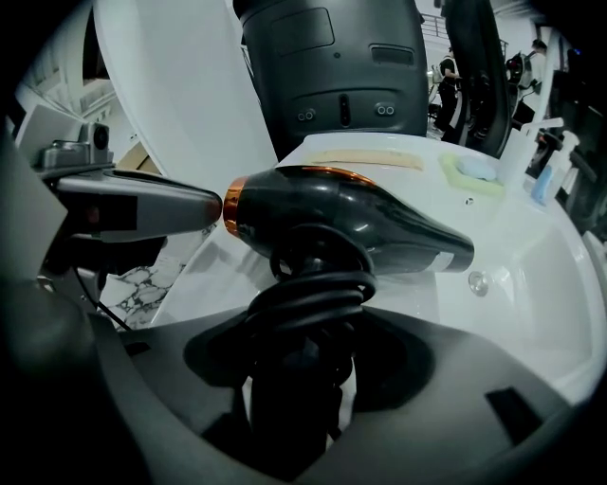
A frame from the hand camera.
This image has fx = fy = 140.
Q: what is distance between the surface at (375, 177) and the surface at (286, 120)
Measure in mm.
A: approximately 373 mm
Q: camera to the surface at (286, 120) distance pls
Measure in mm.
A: approximately 379 mm
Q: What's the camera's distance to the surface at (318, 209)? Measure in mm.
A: approximately 97 mm
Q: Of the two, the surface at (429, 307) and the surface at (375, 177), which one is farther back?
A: the surface at (375, 177)
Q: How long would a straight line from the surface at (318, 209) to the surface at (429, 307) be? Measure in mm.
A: approximately 118 mm
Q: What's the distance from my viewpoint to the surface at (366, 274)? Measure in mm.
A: approximately 87 mm
